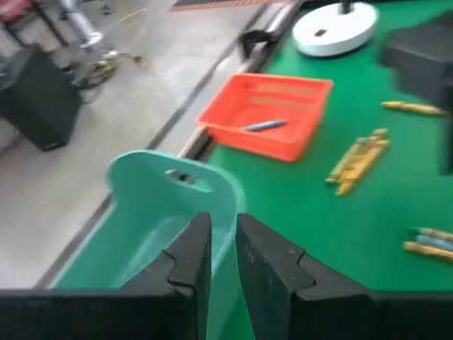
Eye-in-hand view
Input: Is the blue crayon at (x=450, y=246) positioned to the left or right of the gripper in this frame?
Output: right
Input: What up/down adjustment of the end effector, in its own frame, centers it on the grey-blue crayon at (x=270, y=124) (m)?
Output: 0.031 metres down
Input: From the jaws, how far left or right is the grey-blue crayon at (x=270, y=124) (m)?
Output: 0.098 metres right
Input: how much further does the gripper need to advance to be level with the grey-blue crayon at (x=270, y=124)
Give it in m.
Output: ~0.353 metres
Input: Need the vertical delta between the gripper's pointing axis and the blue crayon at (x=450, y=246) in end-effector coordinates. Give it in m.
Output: 0.102 metres down
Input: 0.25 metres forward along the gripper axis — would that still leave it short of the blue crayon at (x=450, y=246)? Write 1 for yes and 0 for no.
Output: 0
